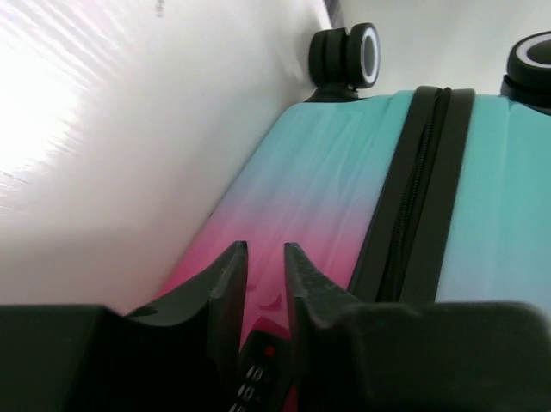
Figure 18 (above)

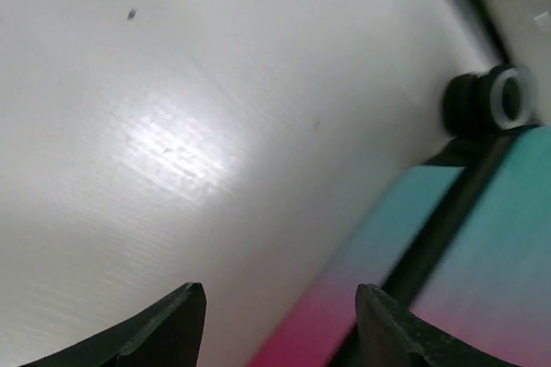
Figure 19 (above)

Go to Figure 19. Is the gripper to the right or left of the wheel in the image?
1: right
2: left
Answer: 2
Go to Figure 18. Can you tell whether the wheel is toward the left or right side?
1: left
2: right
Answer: 2
